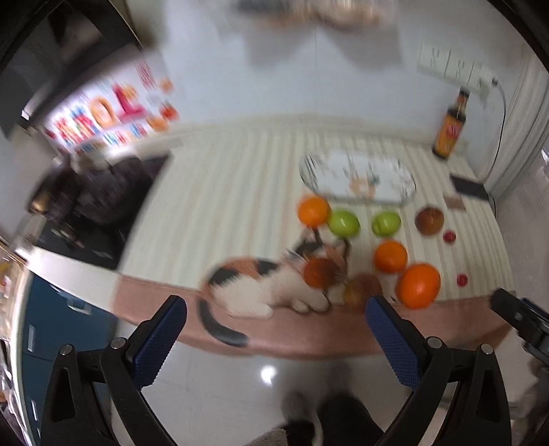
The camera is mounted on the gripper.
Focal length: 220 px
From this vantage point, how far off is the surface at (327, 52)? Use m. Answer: Around 0.405 metres.
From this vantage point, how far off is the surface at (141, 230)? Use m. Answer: Around 0.461 metres.
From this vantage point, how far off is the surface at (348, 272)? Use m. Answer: Around 0.365 metres.
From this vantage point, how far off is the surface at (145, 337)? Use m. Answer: Around 0.071 metres.
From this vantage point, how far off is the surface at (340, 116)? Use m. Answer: Around 0.568 metres.
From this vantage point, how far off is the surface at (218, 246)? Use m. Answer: Around 0.419 metres.
